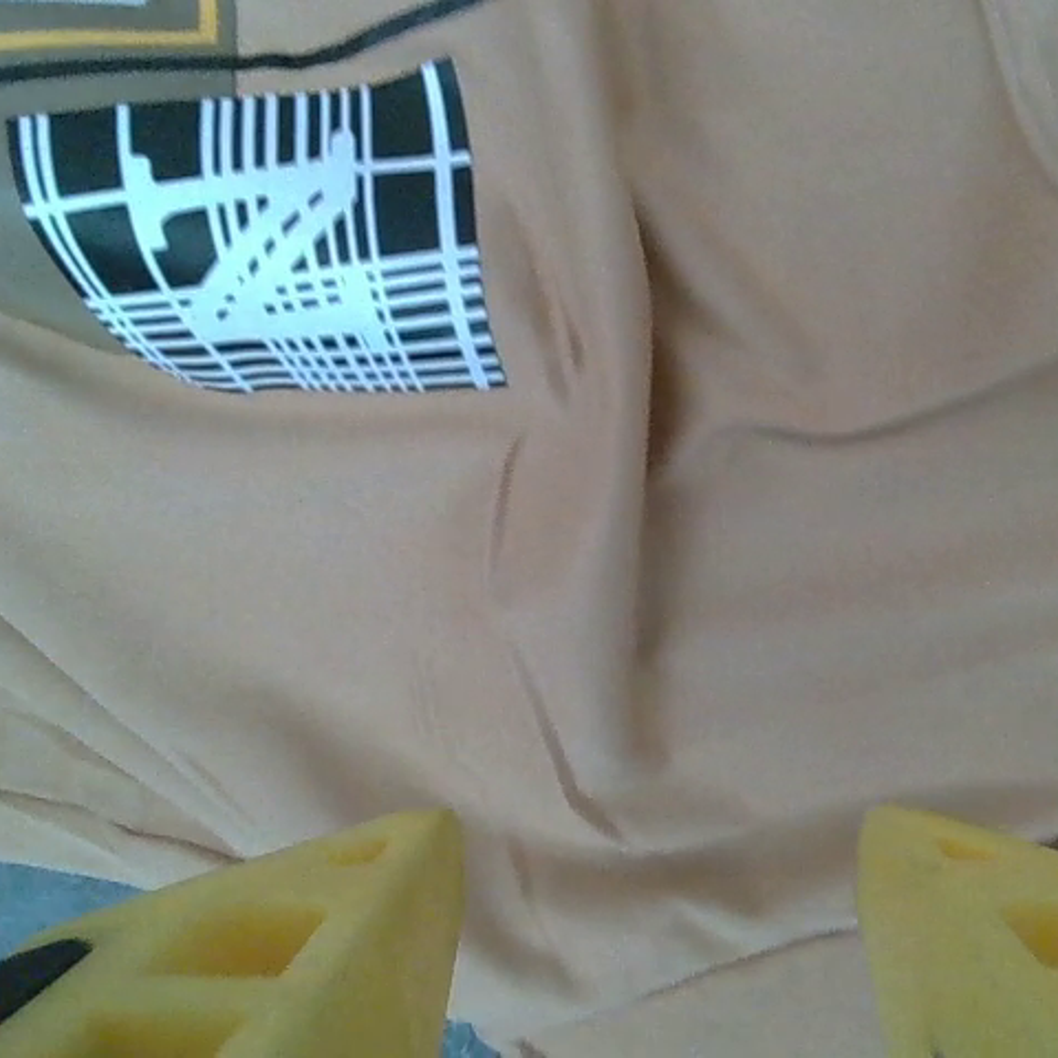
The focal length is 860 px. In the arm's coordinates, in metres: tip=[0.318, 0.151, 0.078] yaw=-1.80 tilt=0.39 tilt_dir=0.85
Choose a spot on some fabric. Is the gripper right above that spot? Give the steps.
Fabric: pixel (902, 457)
Spot straight below the gripper: (778, 635)
Gap right in the image ≈ 0.018 m
Gap up in the image ≈ 0.033 m
Image right, in the arm's axes = (cos(yaw), sin(yaw)) = (cos(-1.80), sin(-1.80)) = (-0.227, -0.974)
Image up, in the arm's axes = (-sin(yaw), cos(yaw)) = (0.974, -0.227)
Move = gap right * image right + gap up * image up = 0.018 * (-0.227, -0.974) + 0.033 * (0.974, -0.227) = (0.028, -0.025) m
New position = tip + move = (0.318, 0.151) + (0.028, -0.025) = (0.346, 0.126) m
Distance to move = sqrt(0.028^2 + (-0.025)^2) = 0.038 m
Lined up (within 0.02 m)? 0.038 >= 0.02, so no
